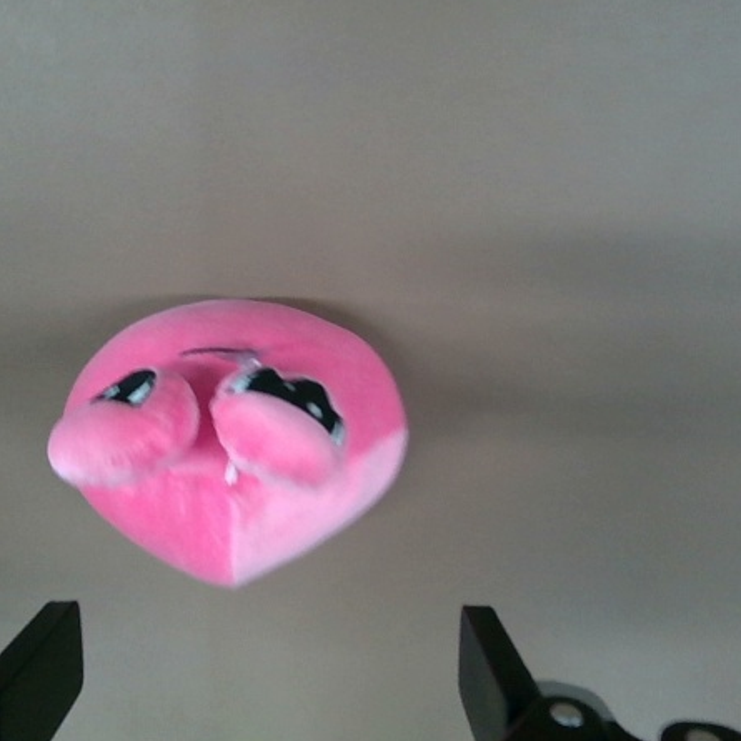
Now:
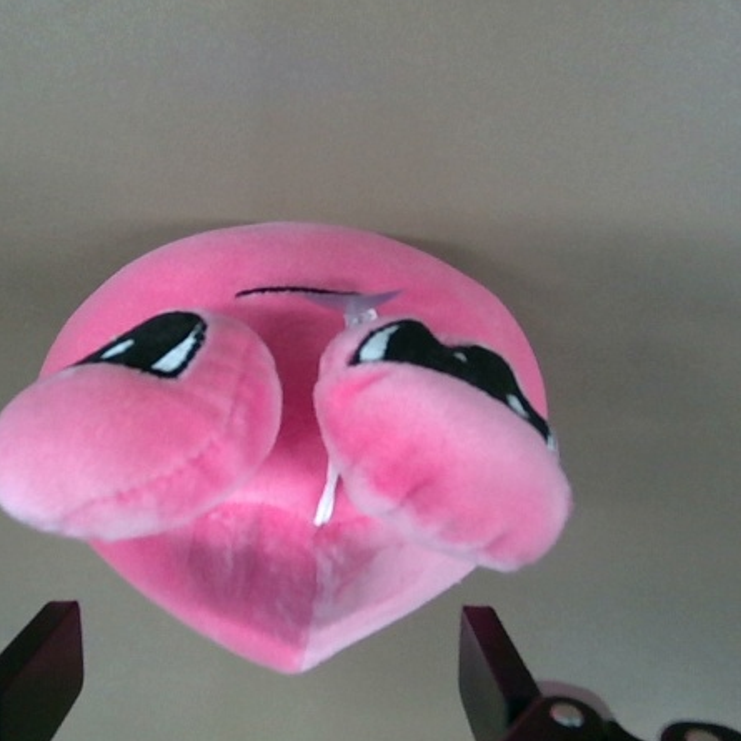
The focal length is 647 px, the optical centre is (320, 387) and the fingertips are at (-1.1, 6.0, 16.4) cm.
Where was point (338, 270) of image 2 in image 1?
[241, 335]
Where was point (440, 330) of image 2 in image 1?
[290, 370]
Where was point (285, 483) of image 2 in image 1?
[210, 461]
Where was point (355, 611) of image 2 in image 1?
[263, 539]
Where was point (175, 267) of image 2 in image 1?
[145, 337]
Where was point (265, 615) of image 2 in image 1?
[207, 543]
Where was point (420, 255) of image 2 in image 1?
[304, 317]
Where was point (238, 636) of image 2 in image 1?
[196, 563]
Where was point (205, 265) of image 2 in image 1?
[162, 336]
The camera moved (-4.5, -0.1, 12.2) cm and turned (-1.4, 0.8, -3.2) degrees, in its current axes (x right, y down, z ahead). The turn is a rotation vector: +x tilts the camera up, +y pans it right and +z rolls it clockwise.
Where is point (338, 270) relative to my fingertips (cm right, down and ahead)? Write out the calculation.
Match in image 1: (241, 335)
Lens distortion: small
Without the rotation = (241, 335) rotated by (1.4, -0.8, 3.2) degrees = (235, 314)
Shift in x = 235 - 338 = -103 px
Pixels from centre = 235 - 320 = -85 px
Depth = (focal length * move right - pixels from centre * move ahead) / shift = (647 * (-4.5) - (-85) * 12.2) / (-103) = (-2911.5 - (-1037)) / (-103) = -1874.5 / (-103) = 18.2 cm
Right of the camera = (x - centre x) * depth / focal length = (338 - 320) * 18.2 / 647 = 0.5 cm
Down from the camera = (y - centre y) * depth / focal length = (270 - 387) * 18.2 / 647 = -3.3 cm
Offset = (right, down, depth) - fingertips = (0.5, -3.3, 18.2) - (-1.1, 6.0, 16.4) = (1.6, -9.3, 1.8) cm
If I closed now, would that point be between the fingertips? no
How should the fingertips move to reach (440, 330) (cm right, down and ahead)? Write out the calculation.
Match in image 1: (290, 370)
Lens distortion: small
Without the rotation = (290, 370) rotated by (1.4, -0.8, 3.2) degrees = (282, 352)
Shift in x = 282 - 440 = -158 px
Pixels from centre = 282 - 320 = -38 px
Depth = (focal length * move right - pixels from centre * move ahead) / shift = (647 * (-4.5) - (-38) * 12.2) / (-158) = (-2911.5 - (-463.6)) / (-158) = -2447.9 / (-158) = 15.5 cm
Right of the camera = (x - centre x) * depth / focal length = (440 - 320) * 15.5 / 647 = 2.9 cm
Down from the camera = (y - centre y) * depth / focal length = (330 - 387) * 15.5 / 647 = -1.4 cm
Offset = (right, down, depth) - fingertips = (2.9, -1.4, 15.5) - (-1.1, 6.0, 16.4) = (4.0, -7.4, -0.9) cm
If I closed now, would that point be between the fingertips? no
